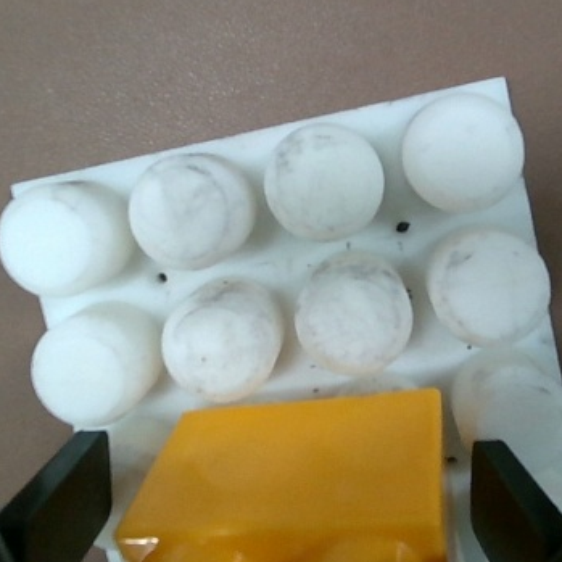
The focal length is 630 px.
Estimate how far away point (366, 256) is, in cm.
14.6
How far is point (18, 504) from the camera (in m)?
0.116
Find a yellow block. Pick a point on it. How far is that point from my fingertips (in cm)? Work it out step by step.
Where the fingertips would meet: at (297, 442), depth ≈ 16.4 cm
Yellow block: at (305, 493), depth ≈ 11.9 cm
Ahead = object depth − fingertip depth = 11.9 − 16.4 = -4.5 cm
Right of the fingertips ≈ 0.4 cm
Down from the fingertips ≈ -0.7 cm
Total distance = √(ahead² + right² + down²) = √((-4.5)² + 0.4² + (-0.7)²) = 4.6 cm
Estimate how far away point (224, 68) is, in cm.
16.0
